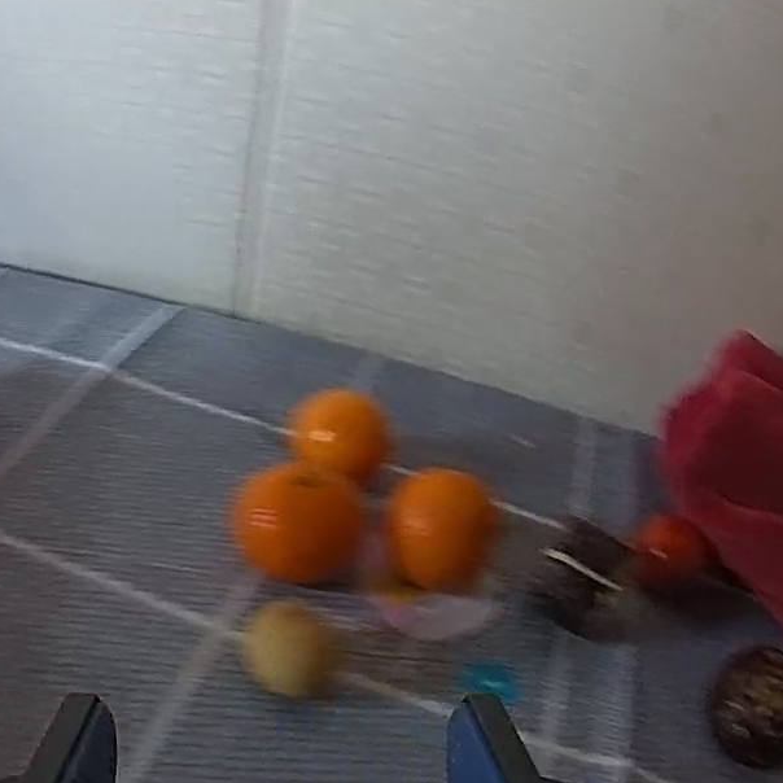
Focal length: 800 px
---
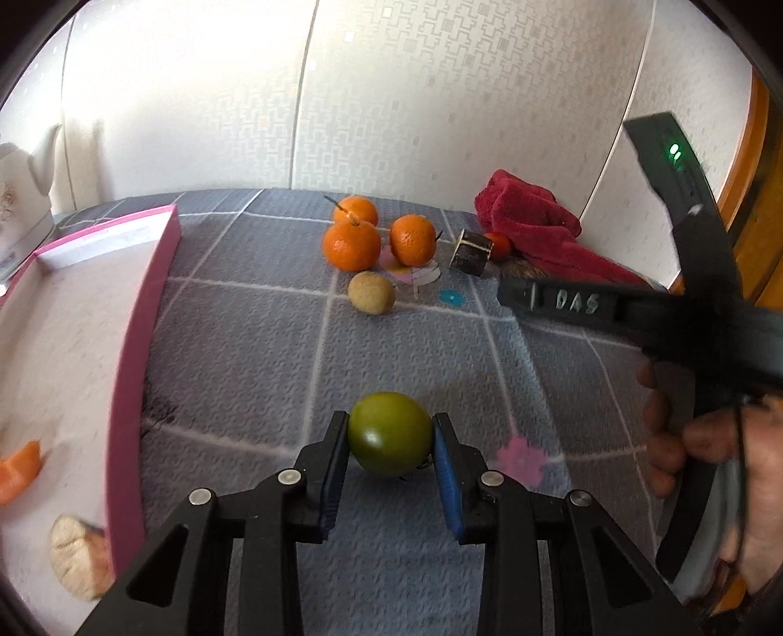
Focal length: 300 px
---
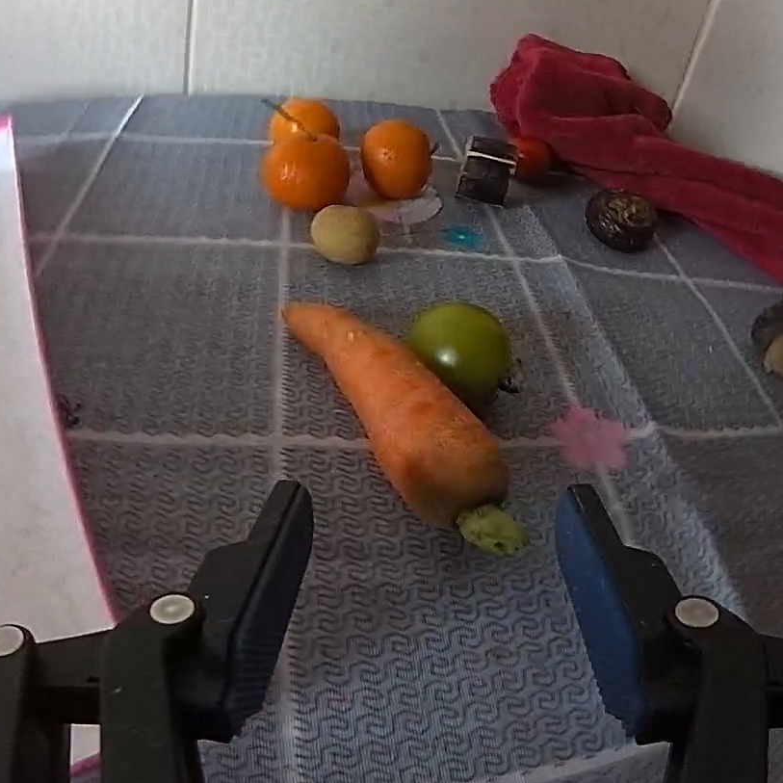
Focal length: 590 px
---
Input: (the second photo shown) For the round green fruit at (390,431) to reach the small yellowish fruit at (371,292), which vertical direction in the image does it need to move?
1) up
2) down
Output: 1
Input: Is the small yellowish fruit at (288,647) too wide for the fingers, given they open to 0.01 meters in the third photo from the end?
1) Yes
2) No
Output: 1
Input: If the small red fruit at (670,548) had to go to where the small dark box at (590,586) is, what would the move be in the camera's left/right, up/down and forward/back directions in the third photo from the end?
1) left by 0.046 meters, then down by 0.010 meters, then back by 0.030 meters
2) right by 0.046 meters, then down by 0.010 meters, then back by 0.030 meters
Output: 1
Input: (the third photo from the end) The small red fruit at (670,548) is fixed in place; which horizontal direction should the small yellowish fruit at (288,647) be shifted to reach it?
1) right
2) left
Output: 1
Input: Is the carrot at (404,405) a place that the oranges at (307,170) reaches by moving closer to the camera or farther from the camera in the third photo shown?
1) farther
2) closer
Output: 2
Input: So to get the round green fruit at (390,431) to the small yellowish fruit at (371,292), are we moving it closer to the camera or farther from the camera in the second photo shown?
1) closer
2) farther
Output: 2
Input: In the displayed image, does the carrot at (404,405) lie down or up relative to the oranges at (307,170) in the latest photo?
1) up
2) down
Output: 2
